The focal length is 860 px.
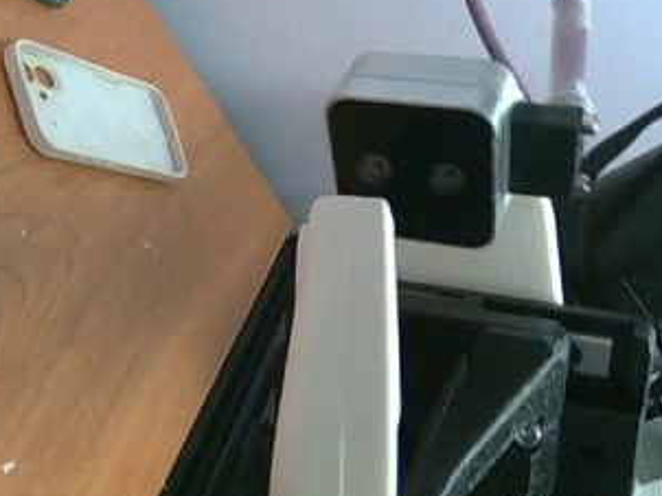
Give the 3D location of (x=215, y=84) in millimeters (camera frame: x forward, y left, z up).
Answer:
(772, 104, 147)

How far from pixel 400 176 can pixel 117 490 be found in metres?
0.29

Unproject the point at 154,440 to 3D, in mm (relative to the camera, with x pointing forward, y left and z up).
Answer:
(480, 99, -108)

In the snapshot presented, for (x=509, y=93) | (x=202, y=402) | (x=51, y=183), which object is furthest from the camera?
(x=202, y=402)

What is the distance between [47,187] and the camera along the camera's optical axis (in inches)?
19.20

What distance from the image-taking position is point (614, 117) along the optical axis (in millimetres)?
725

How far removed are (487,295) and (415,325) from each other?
27 millimetres

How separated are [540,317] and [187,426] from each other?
330 mm

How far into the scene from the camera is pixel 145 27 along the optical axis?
2.261 ft

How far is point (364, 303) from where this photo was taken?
95 mm

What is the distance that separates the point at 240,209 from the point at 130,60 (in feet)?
0.48

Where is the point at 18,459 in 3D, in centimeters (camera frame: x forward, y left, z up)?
(38.6, 14.2, -9.6)

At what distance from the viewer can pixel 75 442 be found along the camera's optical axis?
0.42 metres

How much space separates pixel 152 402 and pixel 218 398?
0.223 ft

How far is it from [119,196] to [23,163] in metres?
0.08

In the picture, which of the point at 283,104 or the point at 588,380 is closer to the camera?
the point at 588,380

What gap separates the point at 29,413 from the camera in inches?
15.88

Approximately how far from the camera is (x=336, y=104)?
0.20 m

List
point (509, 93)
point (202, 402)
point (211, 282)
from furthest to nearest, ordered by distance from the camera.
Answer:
point (211, 282) > point (202, 402) > point (509, 93)

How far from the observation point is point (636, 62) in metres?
0.70

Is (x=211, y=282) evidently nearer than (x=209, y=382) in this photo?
No

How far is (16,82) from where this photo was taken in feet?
1.63

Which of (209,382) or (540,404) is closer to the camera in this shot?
(540,404)
